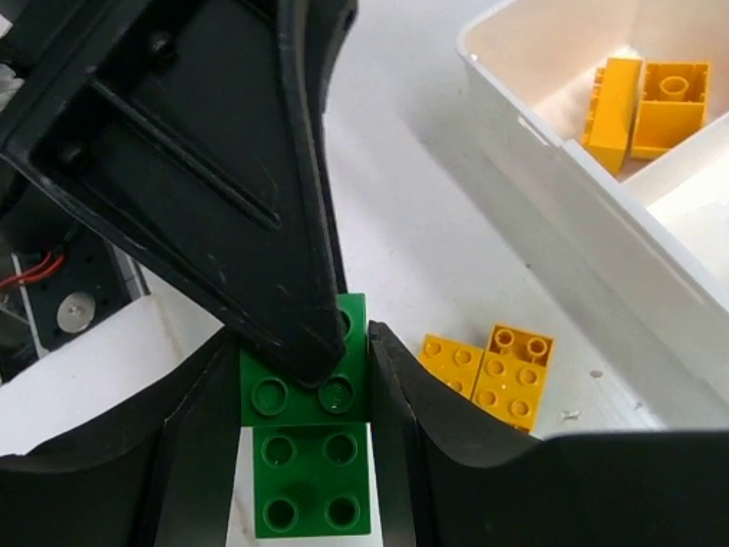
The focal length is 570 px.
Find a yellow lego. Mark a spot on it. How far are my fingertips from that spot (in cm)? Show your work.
Where the fingertips would meet: at (307, 337), depth: about 14.9 cm
Yellow lego: at (606, 137), depth: about 31.3 cm
Forward = object depth - fingertip depth = 31.3 - 14.9 = 16.4 cm
Right of the fingertips: about 16.1 cm
Down from the fingertips: about -9.0 cm
Distance = sqrt(forward^2 + right^2 + down^2) = sqrt(16.4^2 + 16.1^2 + (-9.0)^2) = 24.7 cm
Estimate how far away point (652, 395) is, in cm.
29.0
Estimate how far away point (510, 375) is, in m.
0.283
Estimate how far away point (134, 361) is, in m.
0.373
